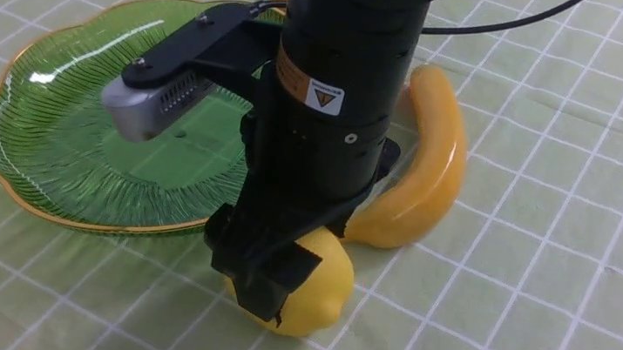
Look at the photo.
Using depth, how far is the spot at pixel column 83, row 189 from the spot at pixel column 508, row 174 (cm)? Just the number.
30.0
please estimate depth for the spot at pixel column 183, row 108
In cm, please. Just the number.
38.2
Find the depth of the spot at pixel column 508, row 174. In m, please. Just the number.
0.571
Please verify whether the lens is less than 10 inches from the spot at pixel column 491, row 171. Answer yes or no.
no
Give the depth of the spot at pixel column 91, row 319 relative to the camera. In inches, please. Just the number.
19.3
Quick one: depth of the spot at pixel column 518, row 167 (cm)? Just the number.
57.7
